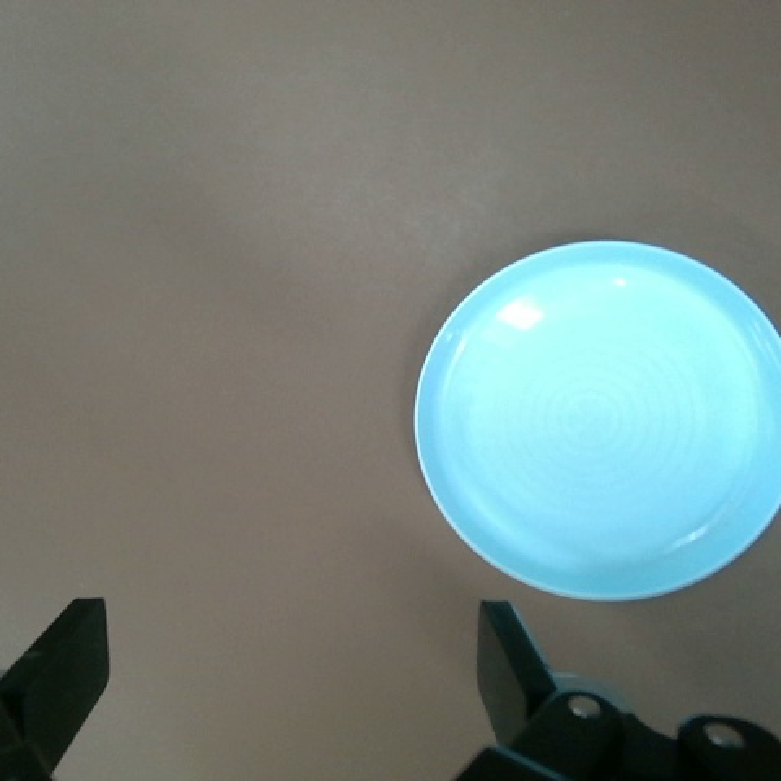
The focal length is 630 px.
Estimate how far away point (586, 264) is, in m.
0.33
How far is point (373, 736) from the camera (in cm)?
39.1
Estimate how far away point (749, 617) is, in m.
0.32
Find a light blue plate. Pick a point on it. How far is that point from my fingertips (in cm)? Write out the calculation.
Where the fingertips would meet: at (292, 635), depth ~ 16.4 cm
Light blue plate: at (610, 415), depth ~ 33.5 cm
Forward = object depth - fingertip depth = 33.5 - 16.4 = 17.1 cm
Right of the fingertips ~ 15.9 cm
Down from the fingertips ~ -5.3 cm
Total distance = sqrt(forward**2 + right**2 + down**2) = sqrt(17.1**2 + 15.9**2 + (-5.3)**2) = 23.9 cm
